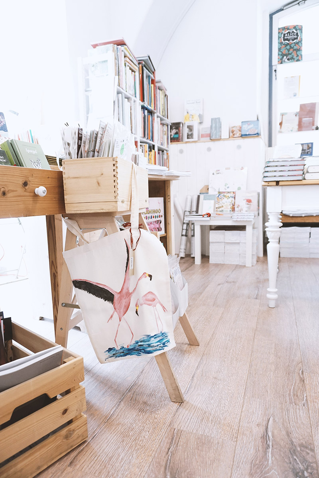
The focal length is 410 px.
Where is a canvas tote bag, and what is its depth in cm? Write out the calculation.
Location: (123, 292)
Edges: (132, 163), (133, 355)
Span in the image = √((133 − 132)² + (355 − 163)²) = 192 px
Physical span ≈ 67.9 cm
Depth = focal length × physical span ÷ span in the image = 410 × 67.9 ÷ 192 = 145.0 cm
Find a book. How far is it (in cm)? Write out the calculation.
Location: (284, 167)
Edges: (263, 168), (302, 167)
Span in the image = √((302 − 263)² + (168 − 167)²) = 39 px
Physical span ≈ 23.7 cm
Depth = focal length × physical span ÷ span in the image = 410 × 23.7 ÷ 39 = 249.2 cm
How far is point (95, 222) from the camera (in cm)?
146.9
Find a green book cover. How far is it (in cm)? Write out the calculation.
Location: (30, 155)
Edges: (11, 141), (50, 169)
Span in the image = √((50 − 11)² + (169 − 141)²) = 48 px
Physical span ≈ 15.9 cm
Depth = focal length × physical span ÷ span in the image = 410 × 15.9 ÷ 48 = 135.8 cm
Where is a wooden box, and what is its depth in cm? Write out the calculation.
Location: (101, 185)
Edges: (63, 183), (147, 186)
Span in the image = √((147 − 63)² + (186 − 183)²) = 84 px
Physical span ≈ 28.1 cm
Depth = focal length × physical span ÷ span in the image = 410 × 28.1 ÷ 84 = 137.2 cm
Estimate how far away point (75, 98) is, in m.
3.10
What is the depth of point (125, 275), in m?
1.43
